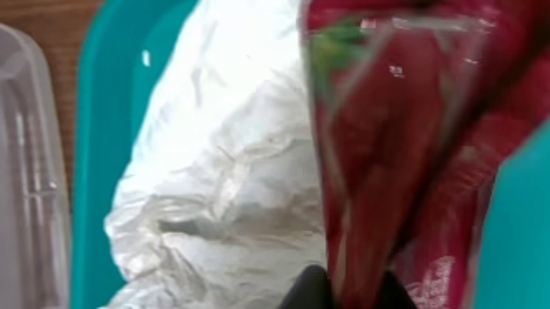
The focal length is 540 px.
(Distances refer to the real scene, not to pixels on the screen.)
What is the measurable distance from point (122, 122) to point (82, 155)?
0.063 ft

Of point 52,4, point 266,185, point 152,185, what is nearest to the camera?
point 266,185

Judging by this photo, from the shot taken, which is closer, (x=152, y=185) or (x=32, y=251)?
(x=152, y=185)

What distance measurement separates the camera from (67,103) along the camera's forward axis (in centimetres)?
23.4

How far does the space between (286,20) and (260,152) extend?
0.05m

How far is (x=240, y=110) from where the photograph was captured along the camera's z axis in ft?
0.65

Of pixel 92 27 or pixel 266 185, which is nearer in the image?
pixel 266 185

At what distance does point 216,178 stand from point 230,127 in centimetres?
1.9

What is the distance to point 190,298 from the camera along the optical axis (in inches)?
7.24

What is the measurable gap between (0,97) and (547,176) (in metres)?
0.22

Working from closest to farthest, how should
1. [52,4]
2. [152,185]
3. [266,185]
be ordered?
[266,185], [152,185], [52,4]

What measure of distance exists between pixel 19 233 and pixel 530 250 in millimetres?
203

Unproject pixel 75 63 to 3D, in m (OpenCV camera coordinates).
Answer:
(-0.081, -0.038, 0.233)

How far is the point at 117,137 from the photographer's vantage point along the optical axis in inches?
8.81

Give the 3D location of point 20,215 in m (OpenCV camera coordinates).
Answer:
(-0.103, 0.024, 0.240)

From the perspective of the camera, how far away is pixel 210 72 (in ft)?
0.66

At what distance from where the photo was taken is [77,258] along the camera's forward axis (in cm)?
22.0

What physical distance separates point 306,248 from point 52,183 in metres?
0.12

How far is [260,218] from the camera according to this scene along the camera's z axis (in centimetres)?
18.7

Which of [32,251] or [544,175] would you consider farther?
[32,251]

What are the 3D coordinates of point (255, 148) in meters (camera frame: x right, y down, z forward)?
(-0.006, -0.002, 0.193)

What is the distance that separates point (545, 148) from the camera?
18.7 cm

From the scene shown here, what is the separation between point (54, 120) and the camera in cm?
23.4
